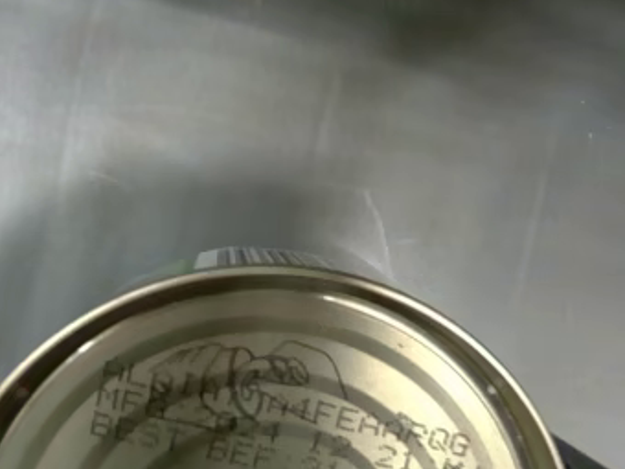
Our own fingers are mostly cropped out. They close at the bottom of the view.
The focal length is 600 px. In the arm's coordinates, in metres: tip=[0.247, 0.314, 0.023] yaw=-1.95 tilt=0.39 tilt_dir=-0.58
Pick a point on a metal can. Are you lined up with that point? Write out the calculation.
Metal can: at (256, 436)
Spot straight below the gripper: (259, 464)
Offset right in the picture ≈ -0.002 m
Offset up in the picture ≈ 0.014 m
Picture right, in the arm's axes = (cos(yaw), sin(yaw)) = (cos(-1.95), sin(-1.95)) = (-0.370, -0.929)
Picture up, in the arm's axes = (-sin(yaw), cos(yaw)) = (0.929, -0.370)
Move = offset right * picture right + offset up * picture up = -0.002 * (-0.370, -0.929) + 0.014 * (0.929, -0.370) = (0.014, -0.003) m
New position = tip + move = (0.247, 0.314) + (0.014, -0.003) = (0.261, 0.311) m
Distance to move = sqrt(0.014^2 + (-0.003)^2) = 0.014 m
Lined up (within 0.02 m)? 0.014 < 0.02, so yes
